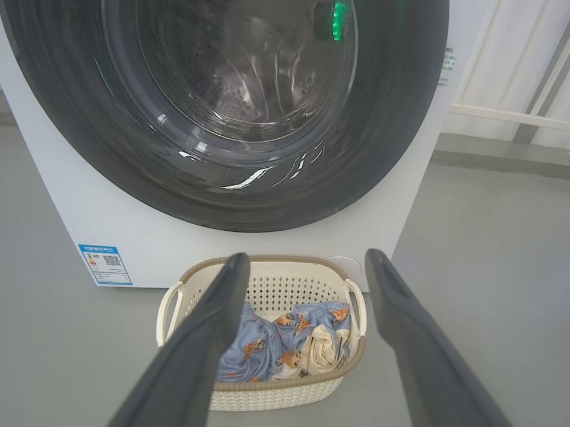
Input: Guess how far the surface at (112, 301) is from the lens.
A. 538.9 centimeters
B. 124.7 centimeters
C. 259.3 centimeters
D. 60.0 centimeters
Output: D.
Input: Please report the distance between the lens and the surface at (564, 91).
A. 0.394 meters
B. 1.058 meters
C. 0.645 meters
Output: B.
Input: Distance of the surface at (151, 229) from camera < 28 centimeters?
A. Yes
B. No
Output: B.
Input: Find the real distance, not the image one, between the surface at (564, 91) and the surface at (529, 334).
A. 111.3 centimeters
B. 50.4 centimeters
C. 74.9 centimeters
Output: A.
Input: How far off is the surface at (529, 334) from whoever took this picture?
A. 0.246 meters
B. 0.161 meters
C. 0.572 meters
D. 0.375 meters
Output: C.
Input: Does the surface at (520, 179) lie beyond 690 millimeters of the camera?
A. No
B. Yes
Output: B.
